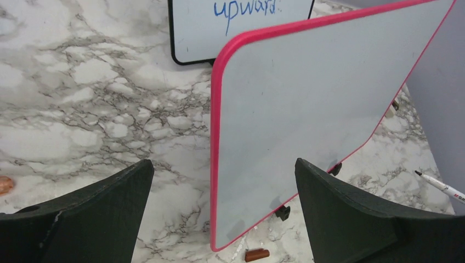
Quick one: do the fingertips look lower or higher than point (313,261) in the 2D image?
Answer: higher
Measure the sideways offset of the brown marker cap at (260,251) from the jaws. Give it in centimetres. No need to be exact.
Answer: right 5 cm
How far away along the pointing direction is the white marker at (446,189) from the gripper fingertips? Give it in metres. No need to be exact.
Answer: about 0.04 m
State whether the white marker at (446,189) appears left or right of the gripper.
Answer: right
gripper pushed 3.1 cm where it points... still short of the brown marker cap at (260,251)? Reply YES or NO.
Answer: NO
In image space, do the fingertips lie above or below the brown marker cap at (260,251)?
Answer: above
